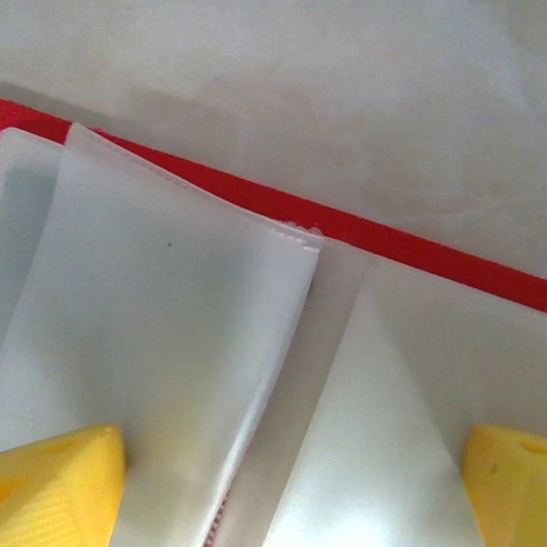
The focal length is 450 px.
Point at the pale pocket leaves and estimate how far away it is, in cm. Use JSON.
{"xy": [160, 331], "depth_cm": 9.1}
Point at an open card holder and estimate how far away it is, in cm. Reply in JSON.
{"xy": [478, 279], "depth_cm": 8.9}
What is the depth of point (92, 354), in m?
0.09
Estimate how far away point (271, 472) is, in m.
0.09
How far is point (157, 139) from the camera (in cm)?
9.5
